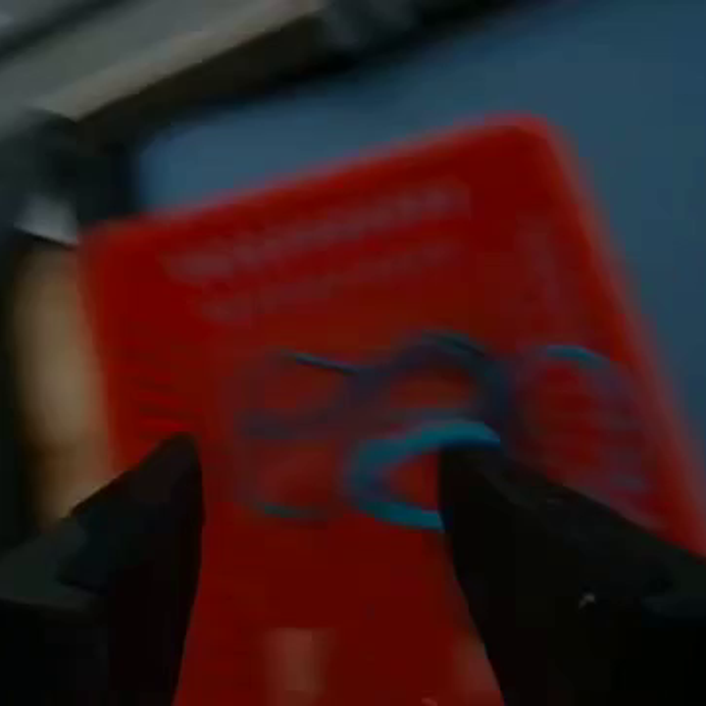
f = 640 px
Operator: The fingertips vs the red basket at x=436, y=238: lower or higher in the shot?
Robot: Lower
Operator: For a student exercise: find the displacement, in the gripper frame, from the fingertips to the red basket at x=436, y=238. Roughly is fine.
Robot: Right: 36mm, up: 27mm, forward: 80mm
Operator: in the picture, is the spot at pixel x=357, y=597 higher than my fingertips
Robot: No
